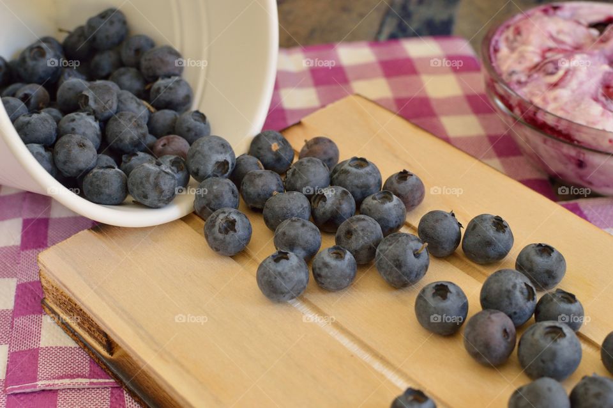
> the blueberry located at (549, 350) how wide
Roughly 1.6 cm.
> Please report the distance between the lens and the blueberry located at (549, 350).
Roughly 23.4 cm from the viewpoint.
